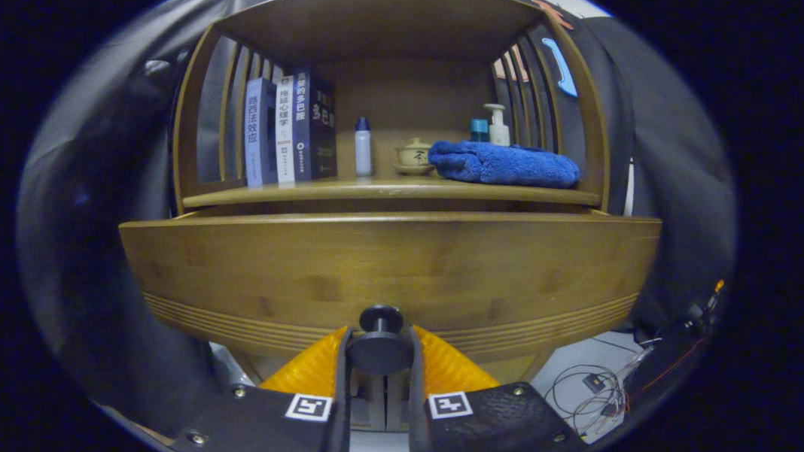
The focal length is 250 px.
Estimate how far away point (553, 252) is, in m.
0.133
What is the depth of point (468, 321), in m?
0.147
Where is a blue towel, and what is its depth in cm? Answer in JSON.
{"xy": [469, 161], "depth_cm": 25.2}
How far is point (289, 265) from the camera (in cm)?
14.0
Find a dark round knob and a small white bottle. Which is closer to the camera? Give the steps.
Dark round knob: at (382, 319), depth ≈ 13.9 cm
Small white bottle: at (362, 137), depth ≈ 43.6 cm
Compare the depths: 13.9 < 43.6
Closer: dark round knob
